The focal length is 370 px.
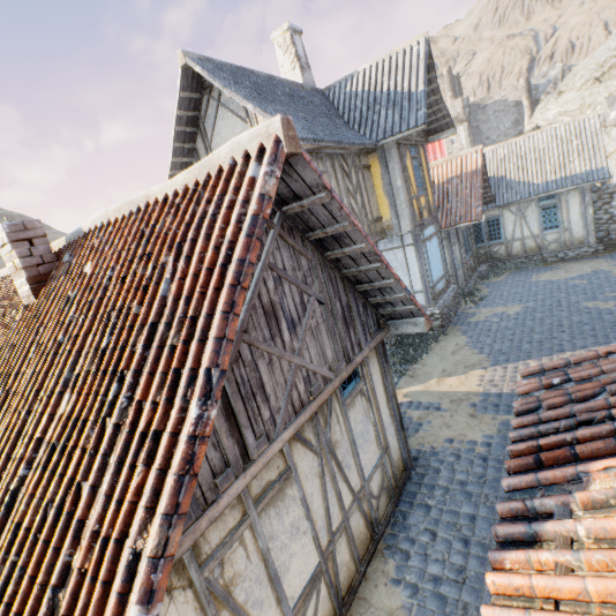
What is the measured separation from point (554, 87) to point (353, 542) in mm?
57561

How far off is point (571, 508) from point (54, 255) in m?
6.80

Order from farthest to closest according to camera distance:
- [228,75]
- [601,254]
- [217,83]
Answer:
[601,254] → [228,75] → [217,83]

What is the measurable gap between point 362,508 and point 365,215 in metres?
9.05

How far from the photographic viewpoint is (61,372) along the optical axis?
3728mm

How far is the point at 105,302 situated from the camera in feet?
12.6

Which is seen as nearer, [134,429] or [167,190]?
[134,429]

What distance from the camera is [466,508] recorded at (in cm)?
619

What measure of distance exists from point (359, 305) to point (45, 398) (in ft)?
13.8

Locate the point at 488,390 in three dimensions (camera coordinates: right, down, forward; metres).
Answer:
(4.50, 2.08, 9.53)

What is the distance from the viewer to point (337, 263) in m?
5.18

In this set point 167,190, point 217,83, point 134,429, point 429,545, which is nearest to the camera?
point 134,429

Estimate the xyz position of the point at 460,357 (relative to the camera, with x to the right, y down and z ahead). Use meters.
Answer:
(4.71, 1.54, 11.78)

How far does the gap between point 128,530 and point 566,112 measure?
5580 cm

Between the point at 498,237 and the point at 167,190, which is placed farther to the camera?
the point at 498,237

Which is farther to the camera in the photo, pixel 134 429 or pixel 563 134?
pixel 563 134

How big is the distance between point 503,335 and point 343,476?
9.47 m

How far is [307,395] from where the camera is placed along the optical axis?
4360mm

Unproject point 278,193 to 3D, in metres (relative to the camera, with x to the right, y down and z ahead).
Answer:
(-0.34, -1.26, 4.10)

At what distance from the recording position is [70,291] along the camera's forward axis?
462 cm

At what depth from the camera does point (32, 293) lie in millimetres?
5311

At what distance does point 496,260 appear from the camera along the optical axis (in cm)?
2129

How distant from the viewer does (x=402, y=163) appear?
42.7 ft
